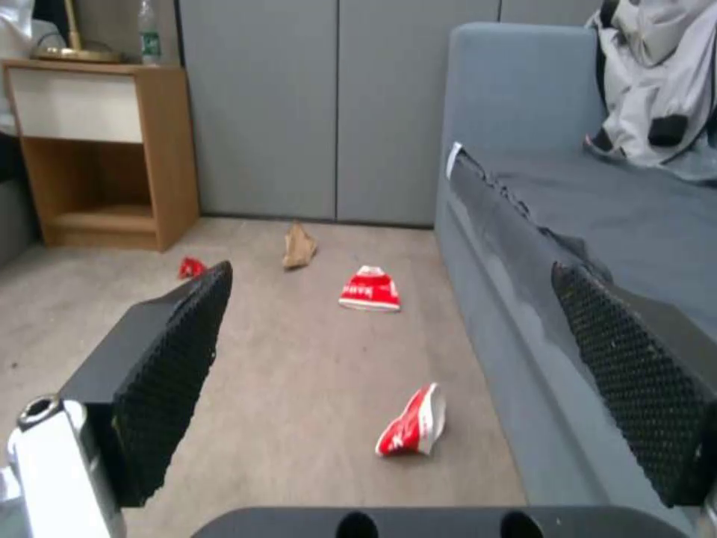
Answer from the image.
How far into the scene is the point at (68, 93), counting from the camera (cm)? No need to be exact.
111 centimetres

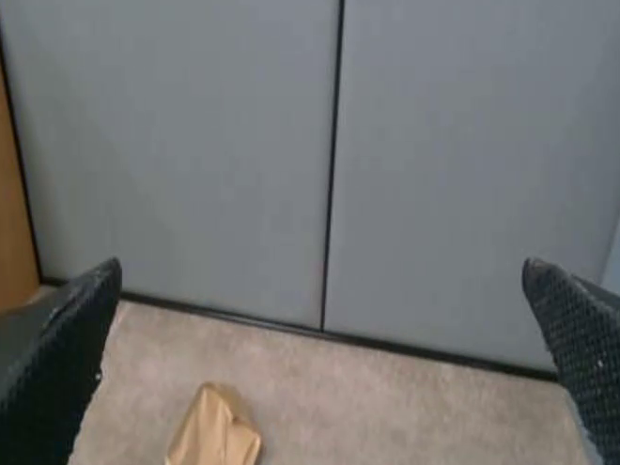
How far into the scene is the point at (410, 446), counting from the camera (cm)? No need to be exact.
66 centimetres

